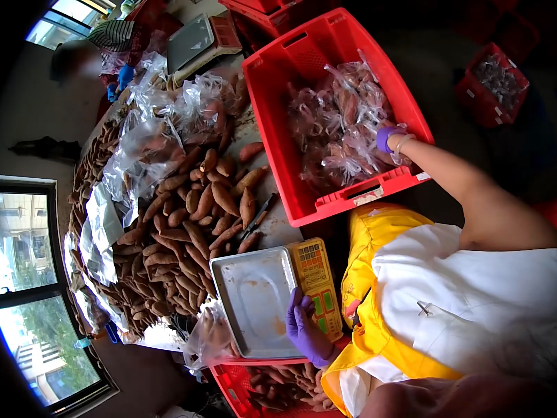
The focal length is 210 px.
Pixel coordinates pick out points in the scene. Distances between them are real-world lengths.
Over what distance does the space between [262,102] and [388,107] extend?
1.516ft

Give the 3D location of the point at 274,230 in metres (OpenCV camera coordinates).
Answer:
(-0.014, 0.065, 0.653)

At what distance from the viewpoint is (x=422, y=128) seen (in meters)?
0.40

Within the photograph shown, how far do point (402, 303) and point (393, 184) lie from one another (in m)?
0.34

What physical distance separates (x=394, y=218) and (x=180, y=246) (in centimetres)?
65.4

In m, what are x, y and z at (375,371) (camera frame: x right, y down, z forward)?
(0.100, 0.182, 0.167)

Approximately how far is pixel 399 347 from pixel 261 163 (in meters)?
0.60

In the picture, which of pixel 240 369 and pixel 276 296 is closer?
pixel 276 296

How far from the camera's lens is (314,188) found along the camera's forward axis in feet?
2.37

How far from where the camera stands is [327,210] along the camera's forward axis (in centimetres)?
53.3

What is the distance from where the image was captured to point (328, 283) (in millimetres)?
570

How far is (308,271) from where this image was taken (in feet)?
1.84

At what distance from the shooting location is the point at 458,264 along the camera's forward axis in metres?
0.13

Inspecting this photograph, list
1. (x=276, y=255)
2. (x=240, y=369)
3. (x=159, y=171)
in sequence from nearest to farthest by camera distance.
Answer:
(x=276, y=255)
(x=159, y=171)
(x=240, y=369)

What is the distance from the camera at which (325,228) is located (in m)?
1.11

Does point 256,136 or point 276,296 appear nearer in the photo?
point 276,296

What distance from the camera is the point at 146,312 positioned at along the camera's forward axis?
0.86 m

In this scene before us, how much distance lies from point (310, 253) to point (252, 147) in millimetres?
360

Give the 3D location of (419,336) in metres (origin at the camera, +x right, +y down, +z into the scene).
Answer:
(0.120, 0.114, 0.132)

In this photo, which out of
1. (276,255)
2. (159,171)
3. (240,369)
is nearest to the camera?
(276,255)

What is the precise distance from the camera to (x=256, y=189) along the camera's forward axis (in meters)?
0.66

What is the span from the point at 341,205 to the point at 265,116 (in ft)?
1.27
